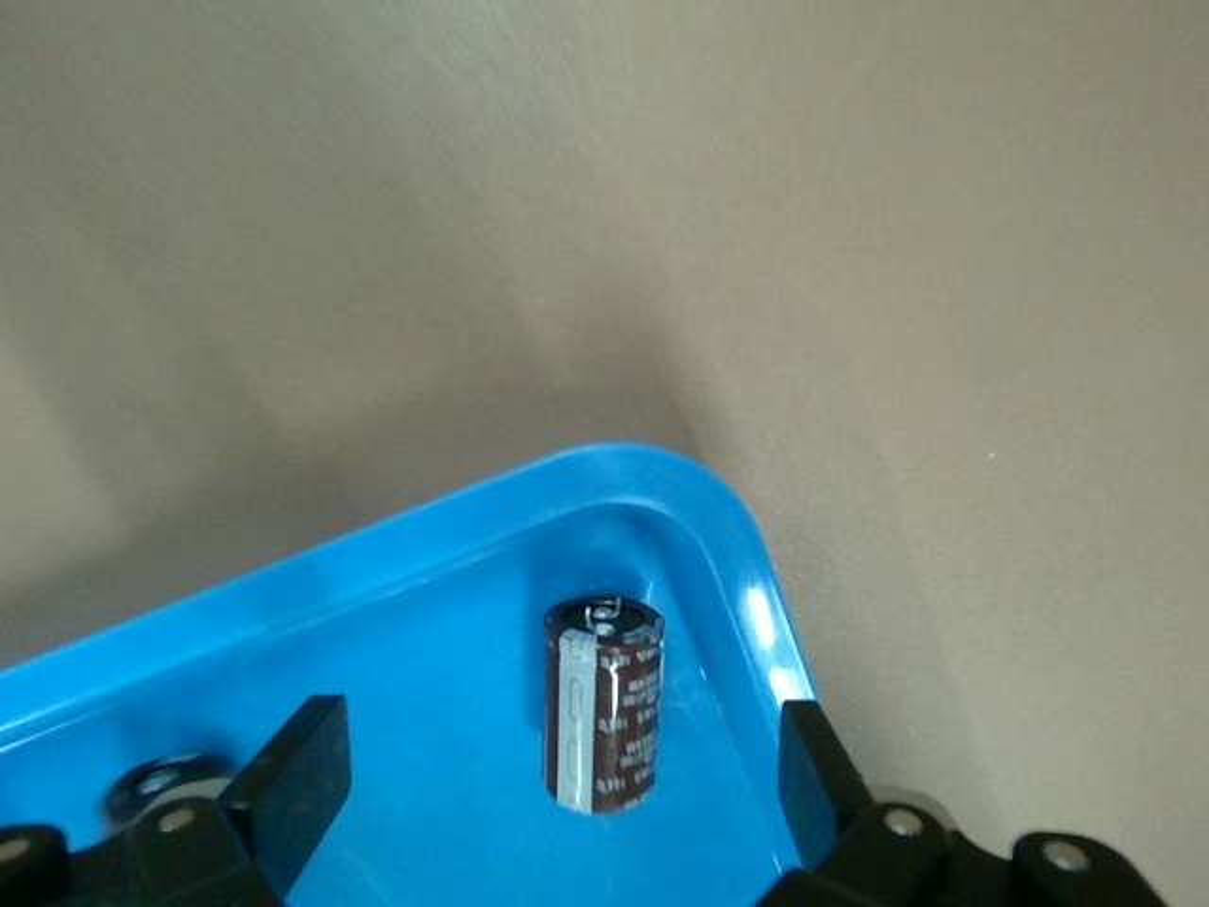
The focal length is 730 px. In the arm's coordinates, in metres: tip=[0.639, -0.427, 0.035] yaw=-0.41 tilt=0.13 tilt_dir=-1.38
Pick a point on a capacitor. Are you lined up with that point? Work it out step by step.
Capacitor: pixel (601, 641)
Spot straight below the gripper: (563, 701)
Gap right in the image ~ 0.010 m
Gap up in the image ~ 0.016 m
Image right, in the arm's axes = (cos(yaw), sin(yaw)) = (cos(-0.41), sin(-0.41)) = (0.917, -0.399)
Image up, in the arm's axes = (-sin(yaw), cos(yaw)) = (0.399, 0.917)
Move = gap right * image right + gap up * image up = 0.010 * (0.917, -0.399) + 0.016 * (0.399, 0.917) = (0.016, 0.011) m
Goal = tip + move = (0.639, -0.427) + (0.016, 0.011) = (0.655, -0.416) m
Length of the move = sqrt(0.016**2 + 0.011**2) = 0.019 m
Lined up (within 0.02 m)? 0.019 < 0.02, so yes
